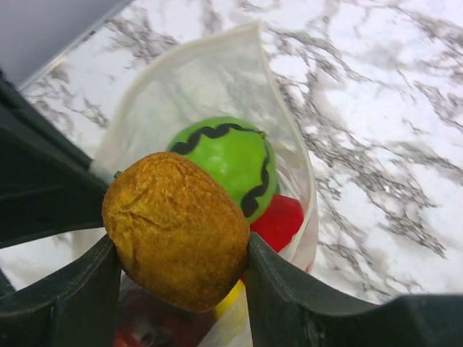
Operator: width check, the brown kiwi @ (179, 232) vs 100 mm: is it wider
Robot: No
Operator: Work out how far the brown kiwi @ (179, 232) is from the camera's viewpoint.
Robot: 119 mm
